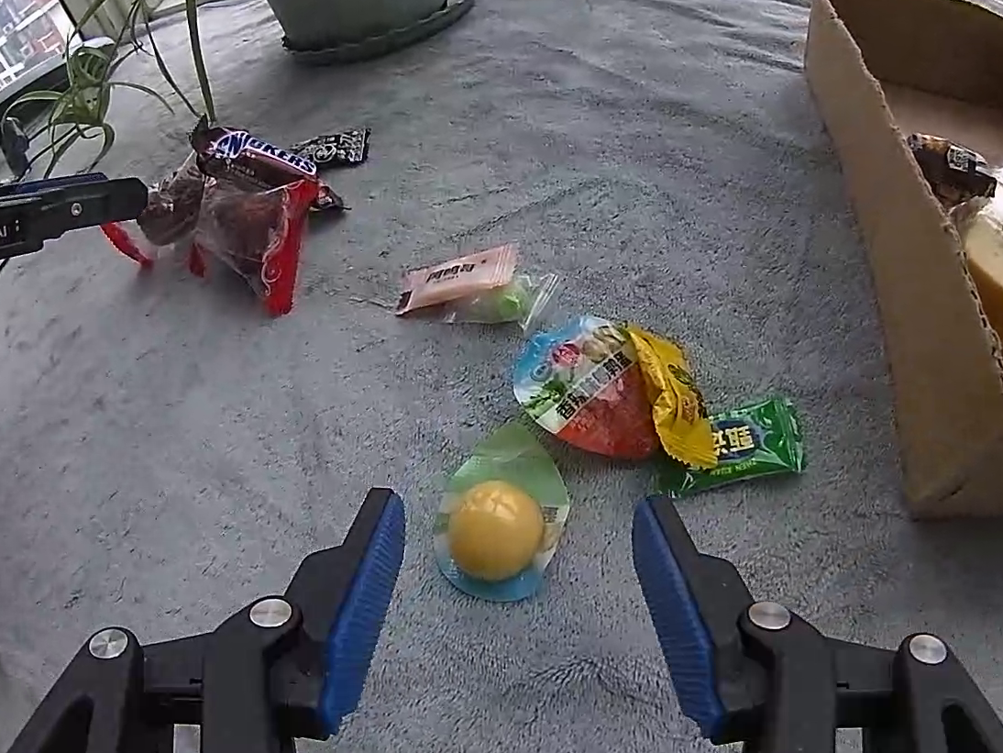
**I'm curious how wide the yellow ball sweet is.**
Close to 1.0 inches.

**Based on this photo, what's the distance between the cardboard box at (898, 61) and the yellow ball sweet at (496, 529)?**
roughly 12.4 inches

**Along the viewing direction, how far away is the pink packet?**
Estimated at 7.7 inches.

